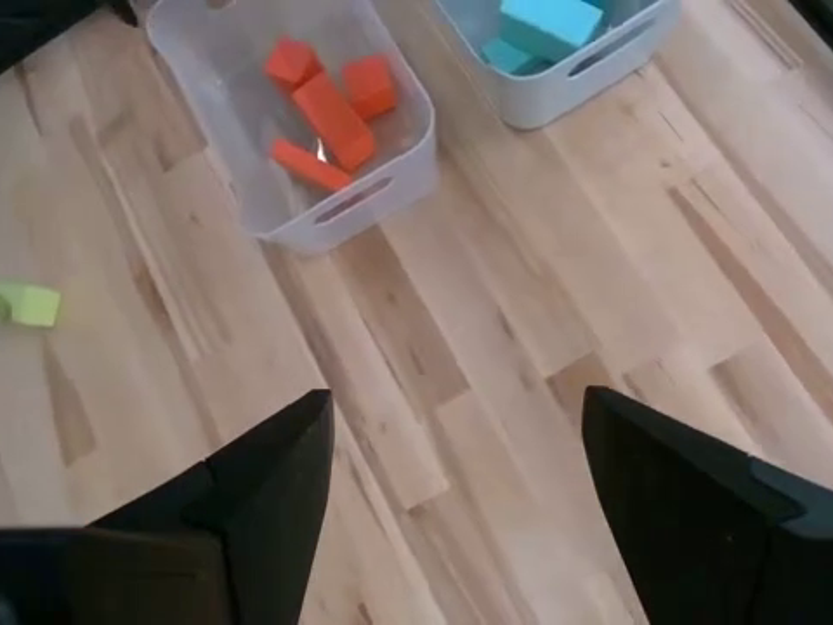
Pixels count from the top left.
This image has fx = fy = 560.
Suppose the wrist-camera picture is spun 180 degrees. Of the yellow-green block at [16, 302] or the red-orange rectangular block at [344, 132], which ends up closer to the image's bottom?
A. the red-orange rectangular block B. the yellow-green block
A
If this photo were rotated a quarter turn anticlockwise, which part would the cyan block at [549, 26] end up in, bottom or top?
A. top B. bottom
A
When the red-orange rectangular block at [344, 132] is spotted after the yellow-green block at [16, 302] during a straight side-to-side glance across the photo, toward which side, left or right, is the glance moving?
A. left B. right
B
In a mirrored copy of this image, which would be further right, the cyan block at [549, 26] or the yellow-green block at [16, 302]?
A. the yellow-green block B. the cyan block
A
